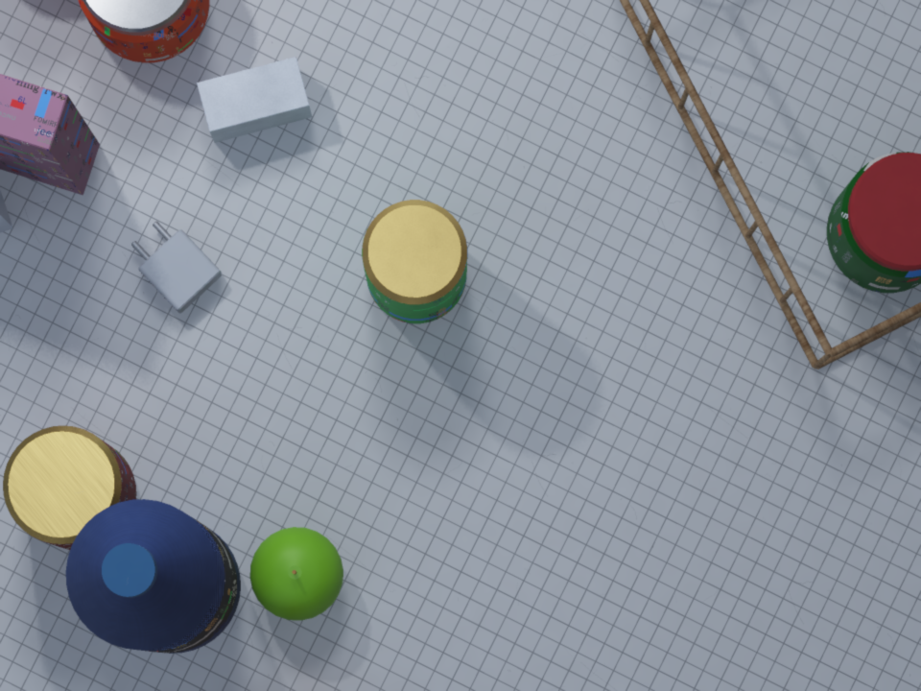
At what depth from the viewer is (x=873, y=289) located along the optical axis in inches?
87.16

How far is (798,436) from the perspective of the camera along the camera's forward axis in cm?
221.9

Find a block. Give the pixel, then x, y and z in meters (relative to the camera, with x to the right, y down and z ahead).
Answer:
(254, 100), at (-0.133, -0.159, 2.194)

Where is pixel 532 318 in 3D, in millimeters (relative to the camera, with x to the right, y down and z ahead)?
(48, -18, 2226)

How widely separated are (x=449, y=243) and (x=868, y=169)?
10.55 inches

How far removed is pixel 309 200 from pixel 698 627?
0.38 metres

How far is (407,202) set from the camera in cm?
211.3

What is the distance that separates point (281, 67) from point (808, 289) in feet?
1.23

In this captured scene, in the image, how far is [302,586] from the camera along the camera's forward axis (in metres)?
2.15

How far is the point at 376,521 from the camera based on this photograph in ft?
7.26

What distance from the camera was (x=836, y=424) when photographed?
222.0 centimetres

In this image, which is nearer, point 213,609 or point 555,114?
point 213,609

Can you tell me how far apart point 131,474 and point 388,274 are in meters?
0.23

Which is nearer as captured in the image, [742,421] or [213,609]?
[213,609]

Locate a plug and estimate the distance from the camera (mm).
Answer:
(177, 269), 2208 mm

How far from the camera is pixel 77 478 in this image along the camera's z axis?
6.906 ft

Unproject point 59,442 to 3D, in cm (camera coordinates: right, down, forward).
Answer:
(-24.9, 6.1, 210.7)

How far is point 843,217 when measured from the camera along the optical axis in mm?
2140

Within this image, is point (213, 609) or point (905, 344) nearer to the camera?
point (213, 609)
